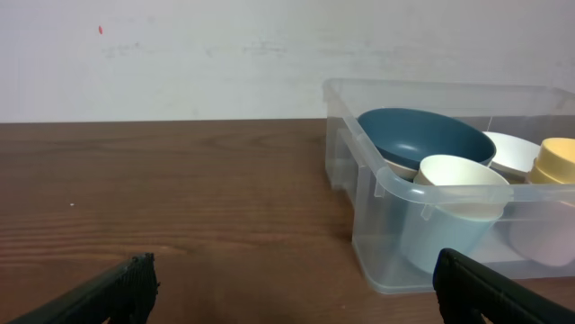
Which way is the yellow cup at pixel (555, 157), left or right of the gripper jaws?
Right.
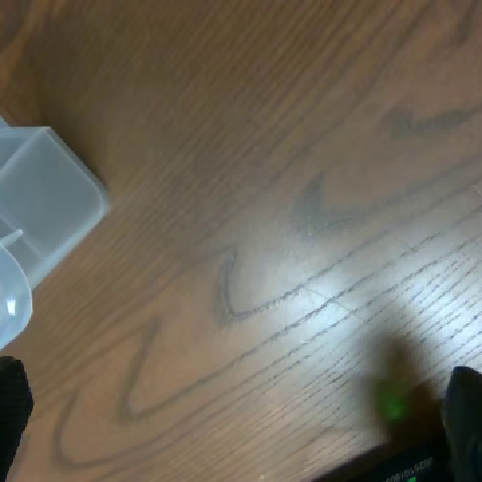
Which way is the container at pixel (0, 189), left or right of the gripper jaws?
Left.
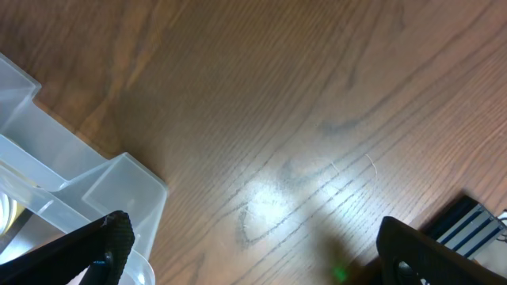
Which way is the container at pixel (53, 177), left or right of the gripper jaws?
Left.
